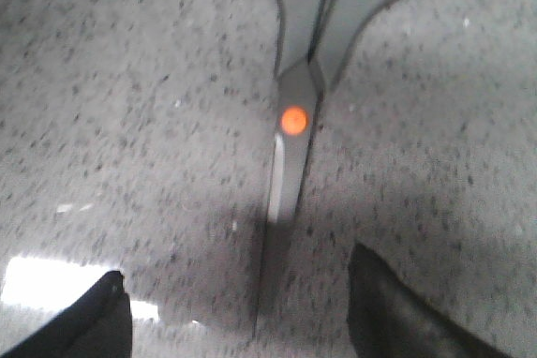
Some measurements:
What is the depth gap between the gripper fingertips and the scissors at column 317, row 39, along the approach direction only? 91 millimetres
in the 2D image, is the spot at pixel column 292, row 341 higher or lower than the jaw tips lower
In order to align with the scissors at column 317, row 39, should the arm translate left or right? right
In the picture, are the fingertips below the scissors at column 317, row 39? yes
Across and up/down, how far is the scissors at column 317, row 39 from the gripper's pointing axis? 29 millimetres right, 57 millimetres up
